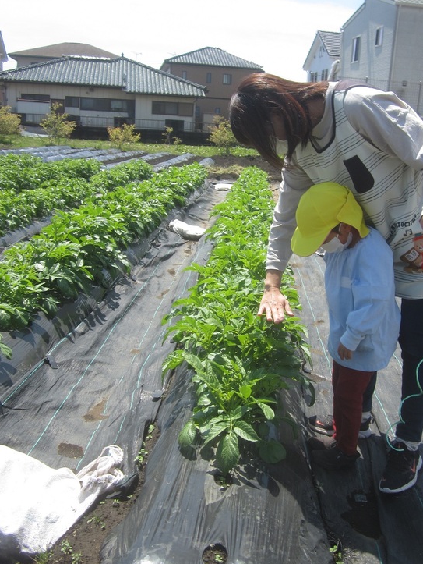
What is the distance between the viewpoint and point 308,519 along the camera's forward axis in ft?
6.89

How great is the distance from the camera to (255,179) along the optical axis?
480 inches

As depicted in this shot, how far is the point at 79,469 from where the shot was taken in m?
2.79

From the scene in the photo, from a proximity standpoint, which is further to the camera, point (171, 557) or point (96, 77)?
point (96, 77)

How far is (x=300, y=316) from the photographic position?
4648 millimetres

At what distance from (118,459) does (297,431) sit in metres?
0.79

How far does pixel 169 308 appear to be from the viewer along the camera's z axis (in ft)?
16.6

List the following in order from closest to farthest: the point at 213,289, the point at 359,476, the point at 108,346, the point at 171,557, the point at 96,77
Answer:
1. the point at 171,557
2. the point at 359,476
3. the point at 213,289
4. the point at 108,346
5. the point at 96,77

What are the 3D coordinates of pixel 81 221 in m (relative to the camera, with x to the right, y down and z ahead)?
(-1.19, -0.56, 5.27)

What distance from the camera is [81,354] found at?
400 centimetres

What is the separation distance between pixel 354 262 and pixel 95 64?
37.6 meters

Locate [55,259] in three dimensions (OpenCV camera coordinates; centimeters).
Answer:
(-120, -18, 445)

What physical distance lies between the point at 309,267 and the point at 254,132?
4220mm

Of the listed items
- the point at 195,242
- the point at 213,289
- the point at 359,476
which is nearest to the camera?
the point at 359,476

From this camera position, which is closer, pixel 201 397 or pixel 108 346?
pixel 201 397

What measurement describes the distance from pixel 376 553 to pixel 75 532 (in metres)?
1.12

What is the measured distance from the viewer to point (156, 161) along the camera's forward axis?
19.3m

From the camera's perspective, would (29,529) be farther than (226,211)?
No

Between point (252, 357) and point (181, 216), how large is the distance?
6733mm

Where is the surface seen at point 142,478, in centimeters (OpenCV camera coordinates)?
(-29, 84, 245)

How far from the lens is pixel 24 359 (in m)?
3.59

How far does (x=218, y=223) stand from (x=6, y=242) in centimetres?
239

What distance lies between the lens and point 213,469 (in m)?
2.16
